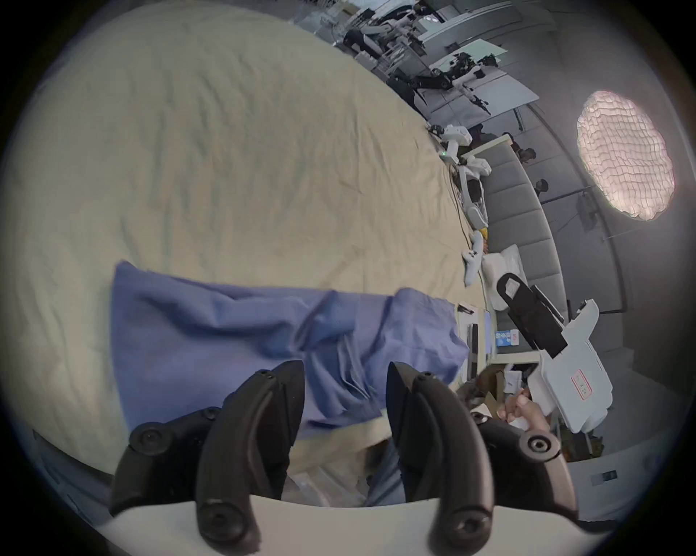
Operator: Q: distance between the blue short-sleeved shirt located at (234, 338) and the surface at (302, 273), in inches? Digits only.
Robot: 3.7
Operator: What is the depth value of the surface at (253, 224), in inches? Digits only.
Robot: 7.1
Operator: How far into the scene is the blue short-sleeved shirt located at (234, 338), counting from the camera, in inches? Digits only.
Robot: 5.8
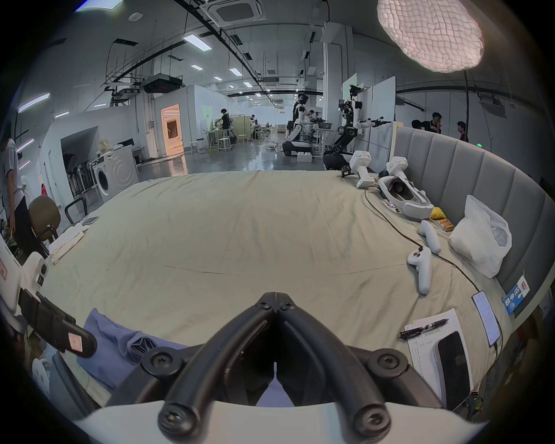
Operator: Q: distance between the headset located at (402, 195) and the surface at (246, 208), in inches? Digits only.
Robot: 27.6
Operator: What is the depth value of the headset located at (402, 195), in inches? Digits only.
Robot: 24.4
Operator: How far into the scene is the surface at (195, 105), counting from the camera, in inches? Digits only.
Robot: 189.6
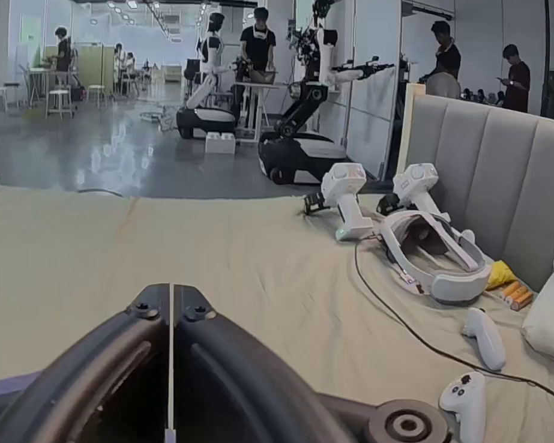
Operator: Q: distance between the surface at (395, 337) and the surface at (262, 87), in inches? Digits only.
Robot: 142.5
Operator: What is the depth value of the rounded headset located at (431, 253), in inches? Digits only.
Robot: 31.3
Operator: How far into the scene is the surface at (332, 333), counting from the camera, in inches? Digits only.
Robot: 21.6
